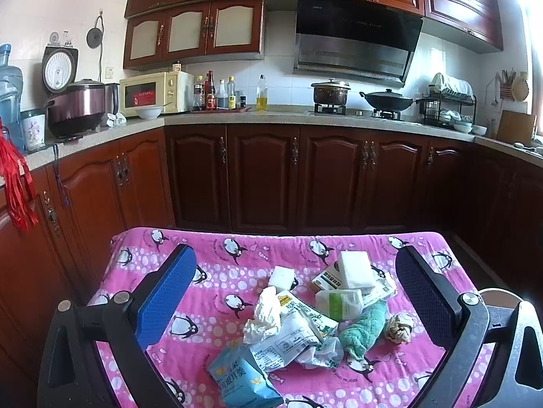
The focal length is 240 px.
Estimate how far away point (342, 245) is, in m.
0.528
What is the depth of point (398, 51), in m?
1.483
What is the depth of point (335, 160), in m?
1.339
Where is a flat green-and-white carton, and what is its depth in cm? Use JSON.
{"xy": [330, 279], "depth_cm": 43.8}
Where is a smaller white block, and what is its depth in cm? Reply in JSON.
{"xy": [283, 276], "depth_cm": 44.5}
